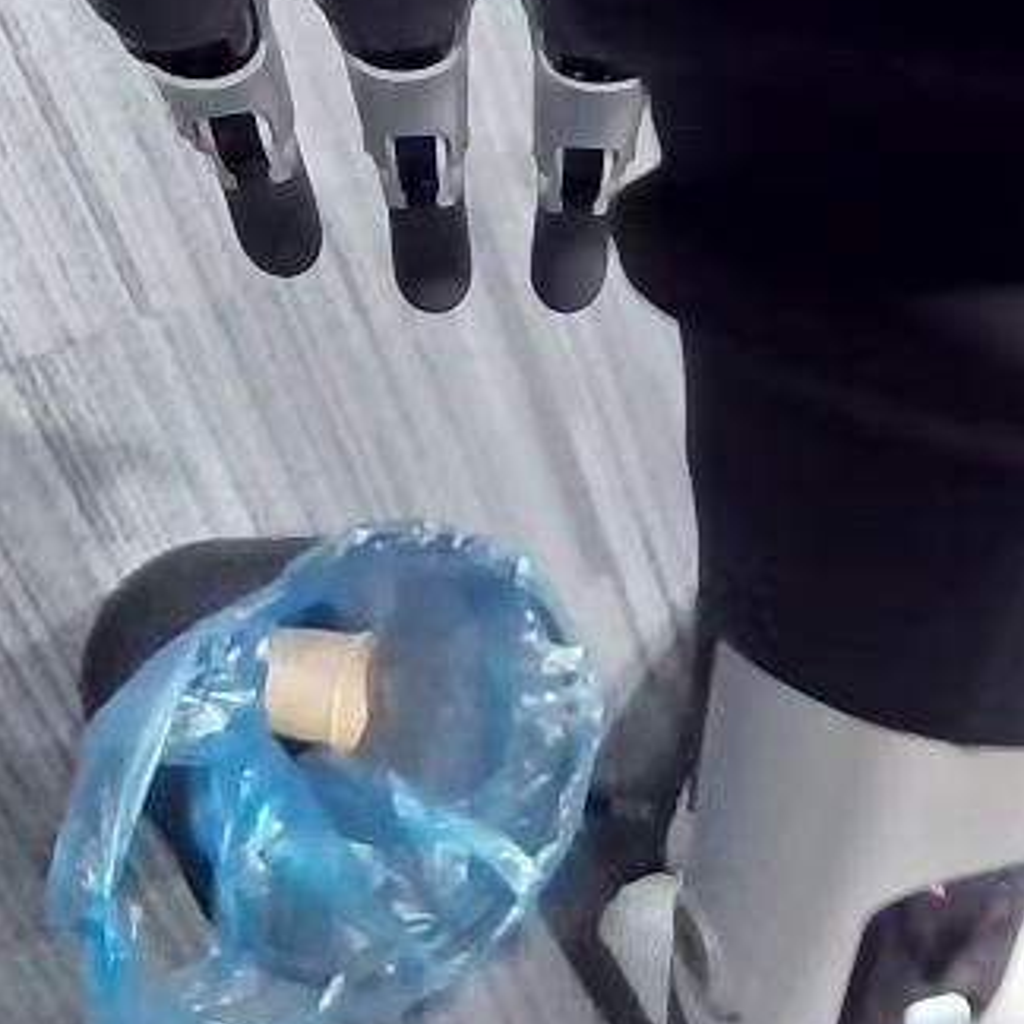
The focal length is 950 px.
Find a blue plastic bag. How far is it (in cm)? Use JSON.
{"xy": [374, 870], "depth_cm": 49.1}
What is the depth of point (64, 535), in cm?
57.3
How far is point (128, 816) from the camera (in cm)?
33.8
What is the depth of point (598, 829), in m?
0.84
